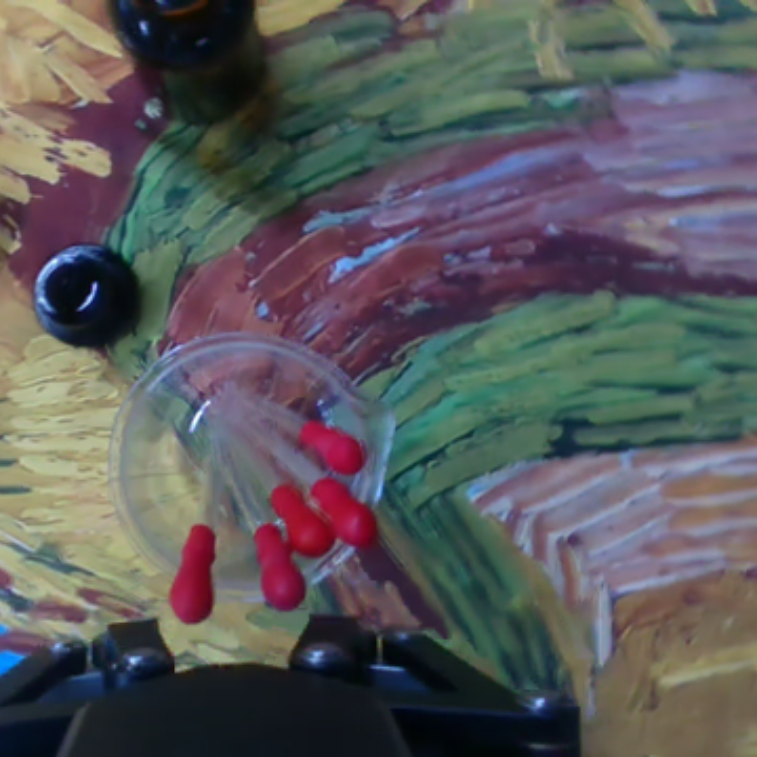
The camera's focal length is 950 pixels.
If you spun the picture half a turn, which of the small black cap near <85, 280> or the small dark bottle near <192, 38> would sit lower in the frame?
the small dark bottle
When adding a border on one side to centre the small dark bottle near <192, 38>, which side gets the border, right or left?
left
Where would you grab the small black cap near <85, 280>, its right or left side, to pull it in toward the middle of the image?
right
